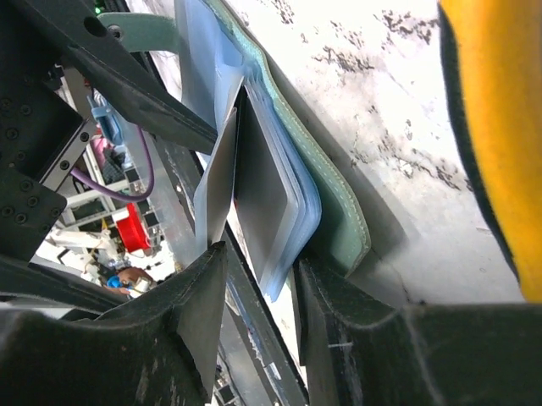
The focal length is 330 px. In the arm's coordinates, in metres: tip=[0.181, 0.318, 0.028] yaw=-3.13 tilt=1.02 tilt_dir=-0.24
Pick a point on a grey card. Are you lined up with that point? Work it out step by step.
Grey card: pixel (258, 190)
Spot straight below the gripper: (265, 246)
Offset right in the picture ≈ -0.011 m
Offset up in the picture ≈ 0.023 m
Picture right, in the arm's axes = (cos(yaw), sin(yaw)) = (cos(-3.13), sin(-3.13)) = (-1.000, -0.012)
Picture up, in the arm's axes = (-sin(yaw), cos(yaw)) = (0.012, -1.000)
Move = offset right · picture right + offset up · picture up = -0.011 · (-1.000, -0.012) + 0.023 · (0.012, -1.000) = (0.011, -0.023) m
Goal = tip + move = (0.181, 0.318) + (0.011, -0.023) = (0.192, 0.295) m
Distance to move = √(0.011² + (-0.023)²) = 0.025 m
Lined up (within 0.02 m)? 0.025 ≥ 0.02, so no
